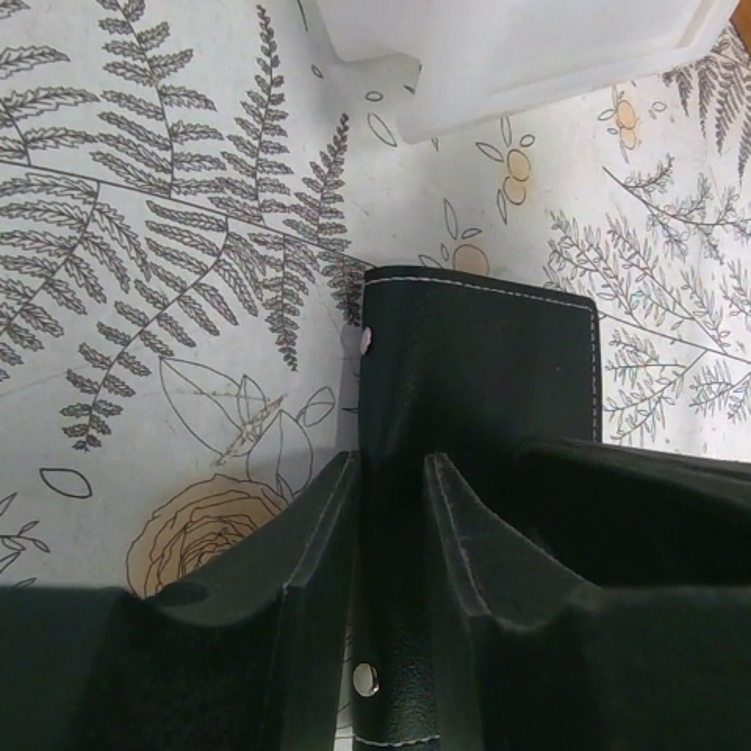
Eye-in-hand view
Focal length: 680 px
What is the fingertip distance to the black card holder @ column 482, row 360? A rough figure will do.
Around 3 centimetres, I'd say.
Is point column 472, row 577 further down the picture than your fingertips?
Yes.
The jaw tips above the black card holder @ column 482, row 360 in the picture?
No.
